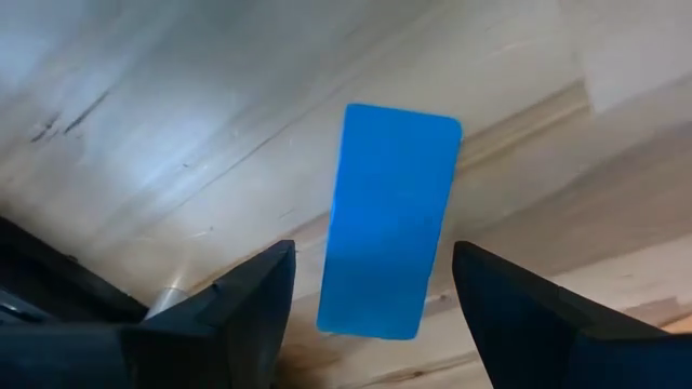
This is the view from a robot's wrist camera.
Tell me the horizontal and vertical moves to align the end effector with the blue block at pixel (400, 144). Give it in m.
0.00 m right / 0.04 m up
